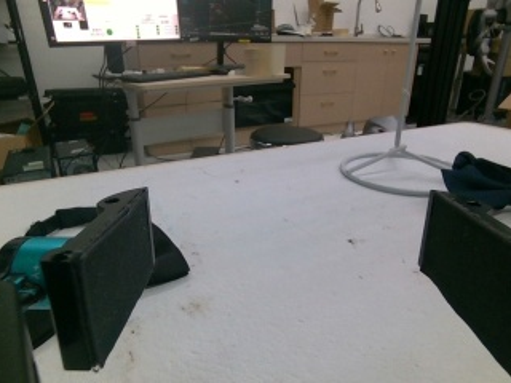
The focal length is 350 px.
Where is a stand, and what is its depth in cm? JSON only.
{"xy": [400, 152], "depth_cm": 43.3}
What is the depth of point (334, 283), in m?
0.213
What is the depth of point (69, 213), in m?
0.277
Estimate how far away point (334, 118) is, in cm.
308.4
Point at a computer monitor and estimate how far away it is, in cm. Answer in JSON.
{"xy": [216, 19], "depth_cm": 180.3}
